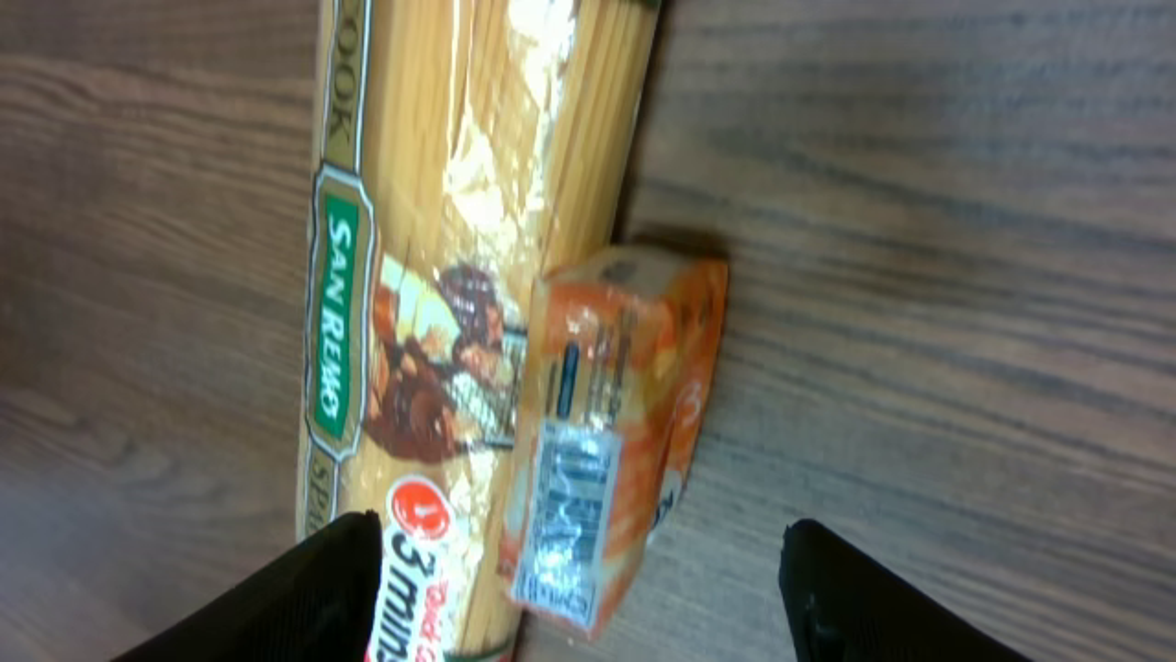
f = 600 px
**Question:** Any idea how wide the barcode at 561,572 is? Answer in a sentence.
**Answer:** To fit around the barcode at 561,572, the fingers should spread 1.5 cm.

